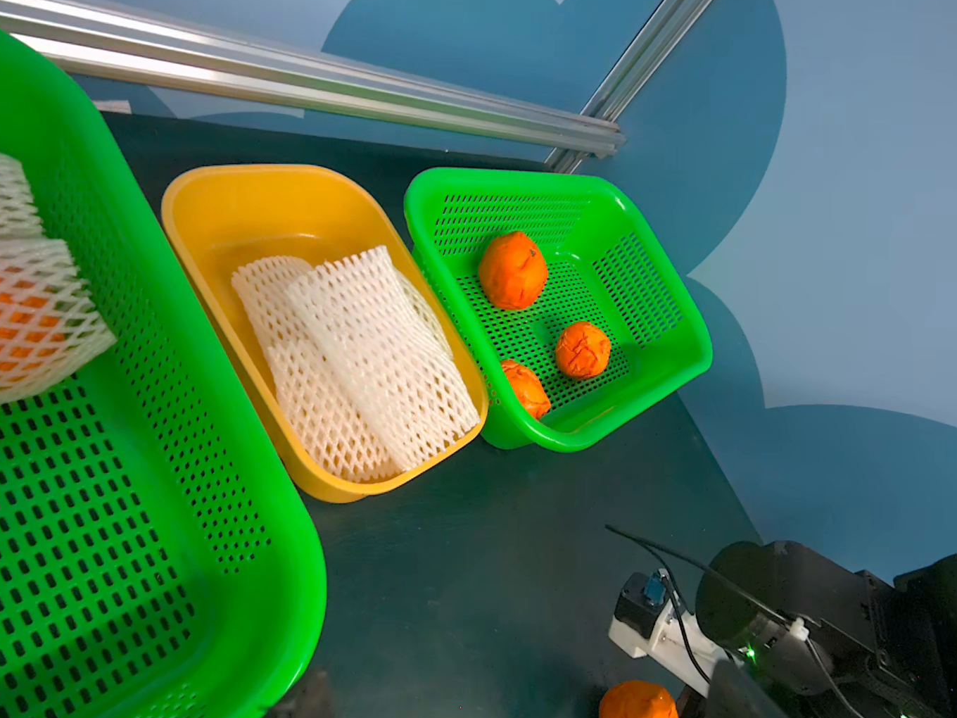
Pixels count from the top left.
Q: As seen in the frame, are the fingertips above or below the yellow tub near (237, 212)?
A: The fingertips appear below the yellow tub near (237, 212) in the frame.
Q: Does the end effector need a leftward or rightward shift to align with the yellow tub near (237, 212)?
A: That's left.
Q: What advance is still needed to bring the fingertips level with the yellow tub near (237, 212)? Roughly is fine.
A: 12 in from the fingertips.
